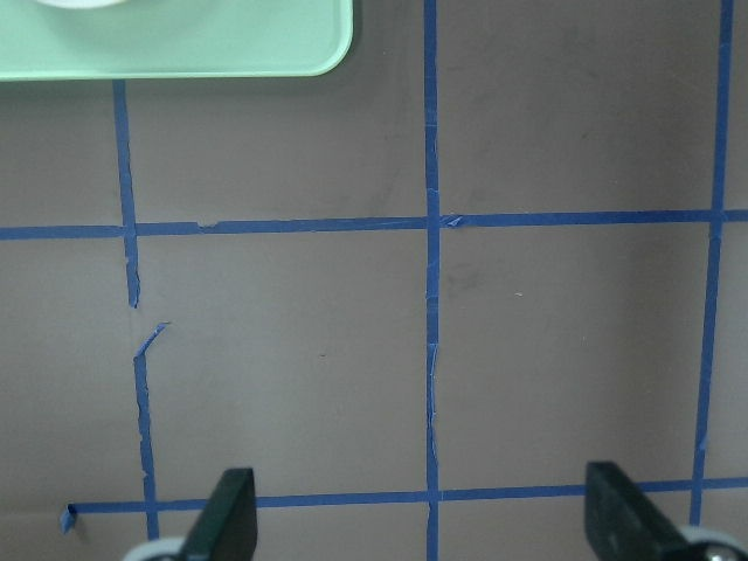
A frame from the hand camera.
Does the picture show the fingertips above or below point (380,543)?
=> In the picture, the fingertips are above point (380,543).
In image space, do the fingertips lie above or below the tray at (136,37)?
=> The fingertips appear below the tray at (136,37) in the frame.
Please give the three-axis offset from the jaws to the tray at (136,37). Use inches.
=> 7.7 inches to the left, 8.5 inches up and 10.6 inches forward, relative to the hand.
